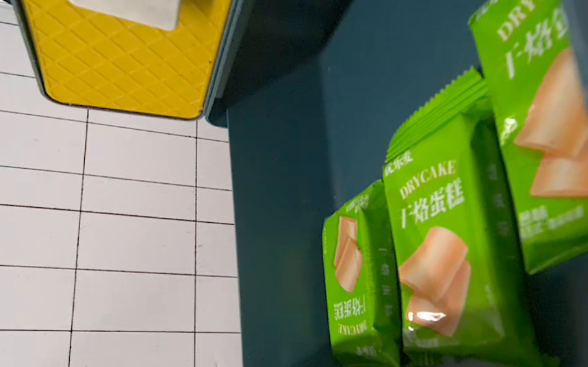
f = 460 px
depth reading for the spot at pixel (320, 271) ... 22.6 cm
straight-line distance the spot at pixel (536, 340) to the spot at pixel (320, 271) ... 11.3 cm
the spot at pixel (307, 270) depth (from camera) ... 22.4 cm
greater camera distance (the spot at pixel (274, 68), the spot at pixel (161, 191)) ... the spot at pixel (161, 191)
camera range to the spot at pixel (415, 14) ... 19.3 cm
deeper object, the spot at pixel (536, 340) vs the spot at pixel (105, 37) ... the spot at pixel (105, 37)
